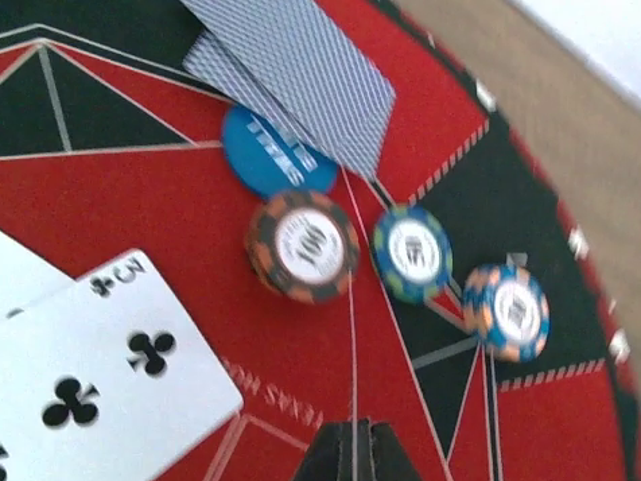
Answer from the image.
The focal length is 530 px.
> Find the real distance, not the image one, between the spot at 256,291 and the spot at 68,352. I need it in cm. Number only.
6.3
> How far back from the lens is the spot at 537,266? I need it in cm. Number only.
26.2
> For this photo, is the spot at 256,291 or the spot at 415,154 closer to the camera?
spot at 256,291
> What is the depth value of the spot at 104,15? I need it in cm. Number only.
19.8
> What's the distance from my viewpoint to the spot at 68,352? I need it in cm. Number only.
15.4
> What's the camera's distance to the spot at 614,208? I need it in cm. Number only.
31.4
